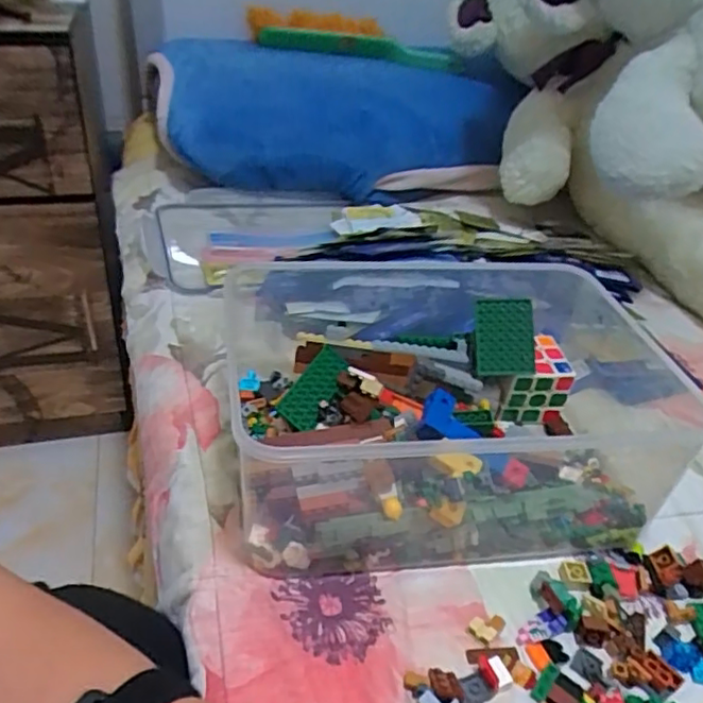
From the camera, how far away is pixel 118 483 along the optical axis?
1.082m

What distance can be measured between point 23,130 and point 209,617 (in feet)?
2.434

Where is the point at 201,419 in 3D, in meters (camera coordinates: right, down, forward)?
(-0.125, 0.057, 0.544)

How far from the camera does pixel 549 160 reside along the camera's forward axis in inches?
33.03

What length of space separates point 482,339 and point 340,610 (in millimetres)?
249

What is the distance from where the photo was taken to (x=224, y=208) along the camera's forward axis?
0.902 m

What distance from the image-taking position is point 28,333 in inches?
40.01

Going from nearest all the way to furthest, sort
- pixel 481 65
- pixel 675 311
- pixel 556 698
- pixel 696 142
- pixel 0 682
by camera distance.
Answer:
pixel 0 682, pixel 556 698, pixel 696 142, pixel 675 311, pixel 481 65

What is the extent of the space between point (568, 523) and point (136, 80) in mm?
1117

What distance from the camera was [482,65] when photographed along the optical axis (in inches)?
39.78

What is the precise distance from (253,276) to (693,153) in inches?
18.22

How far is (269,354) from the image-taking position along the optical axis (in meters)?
0.617

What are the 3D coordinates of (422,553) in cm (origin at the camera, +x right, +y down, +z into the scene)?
(4.7, 13.4, 43.4)

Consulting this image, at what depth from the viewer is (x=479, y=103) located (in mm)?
1019

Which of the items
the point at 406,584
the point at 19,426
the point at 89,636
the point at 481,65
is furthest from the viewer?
the point at 19,426

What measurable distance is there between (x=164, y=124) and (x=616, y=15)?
1.925 ft

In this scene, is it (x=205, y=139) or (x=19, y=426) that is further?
(x=19, y=426)

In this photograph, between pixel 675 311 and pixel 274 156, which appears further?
pixel 274 156

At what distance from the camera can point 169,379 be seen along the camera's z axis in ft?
1.950

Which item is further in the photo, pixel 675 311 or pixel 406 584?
pixel 675 311

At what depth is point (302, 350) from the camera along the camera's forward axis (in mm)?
562

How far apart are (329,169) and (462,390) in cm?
47.5

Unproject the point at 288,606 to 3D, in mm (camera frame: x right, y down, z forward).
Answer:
(-39, 156, 398)
